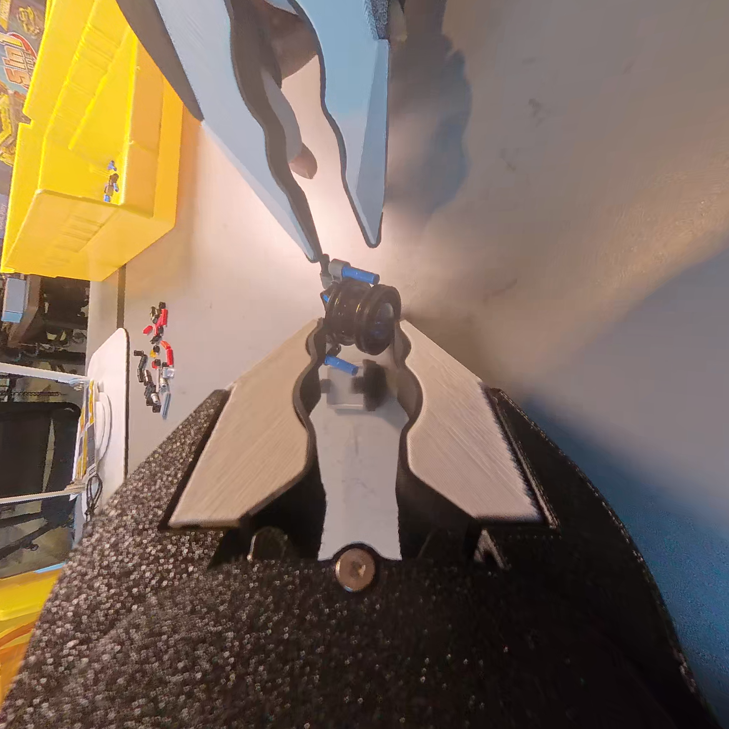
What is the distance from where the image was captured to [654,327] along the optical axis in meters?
0.101

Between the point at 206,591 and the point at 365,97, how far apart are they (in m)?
0.139

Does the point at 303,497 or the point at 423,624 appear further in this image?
the point at 303,497

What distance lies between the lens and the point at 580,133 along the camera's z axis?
0.383 feet

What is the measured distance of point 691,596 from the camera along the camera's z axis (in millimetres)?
92

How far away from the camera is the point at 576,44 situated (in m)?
0.119

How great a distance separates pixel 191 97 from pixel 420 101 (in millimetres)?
104

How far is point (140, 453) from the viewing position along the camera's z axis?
0.354 meters

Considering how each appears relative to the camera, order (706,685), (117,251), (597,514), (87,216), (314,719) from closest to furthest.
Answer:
(314,719) → (597,514) → (706,685) → (87,216) → (117,251)

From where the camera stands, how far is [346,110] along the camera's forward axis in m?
0.113

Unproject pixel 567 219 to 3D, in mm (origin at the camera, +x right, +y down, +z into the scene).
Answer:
(72, -51, 118)

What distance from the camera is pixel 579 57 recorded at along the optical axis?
0.389 feet

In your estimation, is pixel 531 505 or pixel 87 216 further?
pixel 87 216

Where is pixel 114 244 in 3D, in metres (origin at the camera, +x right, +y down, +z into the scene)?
(-0.279, -0.134, 0.373)

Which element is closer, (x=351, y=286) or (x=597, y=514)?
(x=597, y=514)

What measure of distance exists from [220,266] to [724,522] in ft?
1.020

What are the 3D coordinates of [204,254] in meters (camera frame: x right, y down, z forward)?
(-0.142, -0.098, 0.297)

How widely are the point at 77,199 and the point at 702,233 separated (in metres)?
0.392

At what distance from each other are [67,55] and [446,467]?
0.569m

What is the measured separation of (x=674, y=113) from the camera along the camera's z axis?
0.101m

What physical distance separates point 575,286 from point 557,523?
85mm

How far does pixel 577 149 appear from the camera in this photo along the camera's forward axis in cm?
11.7

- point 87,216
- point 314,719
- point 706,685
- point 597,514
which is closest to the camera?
point 314,719
